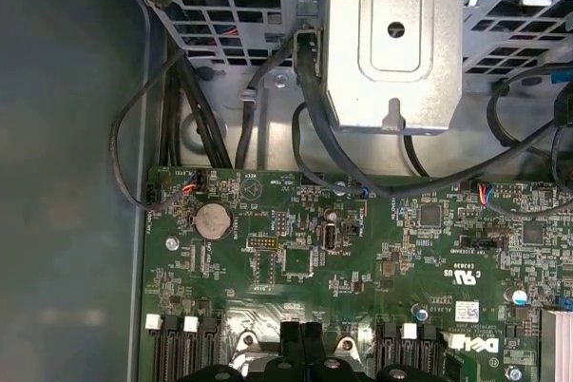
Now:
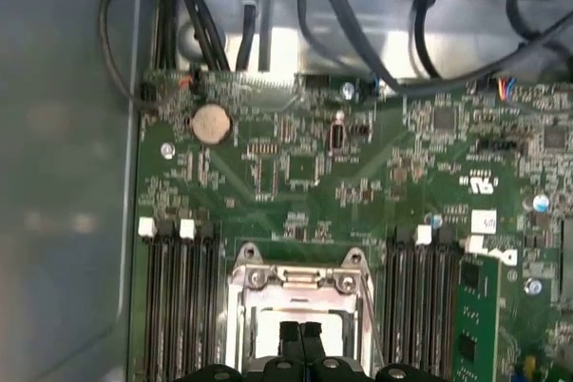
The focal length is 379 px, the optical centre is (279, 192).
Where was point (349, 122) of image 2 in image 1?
[341, 218]
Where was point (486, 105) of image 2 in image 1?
[469, 202]
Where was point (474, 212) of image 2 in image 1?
[458, 302]
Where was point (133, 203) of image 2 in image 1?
[140, 293]
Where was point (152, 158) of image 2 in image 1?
[158, 250]
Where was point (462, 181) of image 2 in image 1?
[447, 273]
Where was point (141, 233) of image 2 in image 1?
[148, 327]
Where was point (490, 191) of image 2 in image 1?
[473, 283]
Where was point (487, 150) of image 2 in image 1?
[470, 247]
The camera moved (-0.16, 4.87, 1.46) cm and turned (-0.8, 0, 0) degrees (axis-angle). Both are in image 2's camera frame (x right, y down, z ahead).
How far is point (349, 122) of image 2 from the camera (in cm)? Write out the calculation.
In image 1: (341, 218)
Lens distortion: small
Corrected for the turn = (341, 218) rotated by (0.8, 0, 0) degrees = (341, 213)
Shift in y = 213 - 122 = 91 px
Pixels from centre = 213 - 192 = 21 px
Depth = (focal length · move down - pixels from centre · move ahead) / shift = (379 · 4.87 - 21 · 1.46) / 91 = (1845.73 - 30.66) / 91 = 1815.07 / 91 = 19.9 cm
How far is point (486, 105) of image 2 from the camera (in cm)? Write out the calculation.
In image 1: (469, 202)
Lens distortion: small
Corrected for the turn = (469, 202) rotated by (0.8, 0, 0) degrees = (469, 197)
Shift in y = 197 - 105 = 92 px
Pixels from centre = 197 - 192 = 5 px
Depth = (focal length · move down - pixels from centre · move ahead) / shift = (379 · 4.87 - 5 · 1.46) / 92 = (1845.73 - 7.3) / 92 = 1838.43 / 92 = 20.0 cm
